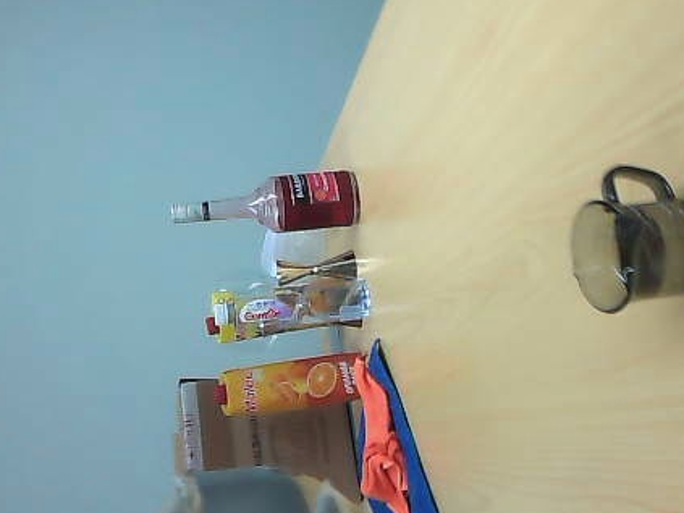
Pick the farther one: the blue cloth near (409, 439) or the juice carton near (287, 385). juice carton
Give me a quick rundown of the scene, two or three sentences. The image is turned sideways and shows a light wood-look tabletop against a plain blue-grey background. A dark tinted mug sits apart from a row of items that includes a bottle of red liquid, a metal jigger, drink cartons and a brown box. Orange and blue cloths lie on the table next to the orange juice carton.
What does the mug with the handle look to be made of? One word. Glass
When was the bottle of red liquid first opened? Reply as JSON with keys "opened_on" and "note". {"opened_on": null, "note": "can't tell from a photo when the bottle was first opened"}
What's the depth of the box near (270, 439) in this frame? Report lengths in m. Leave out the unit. 1.34
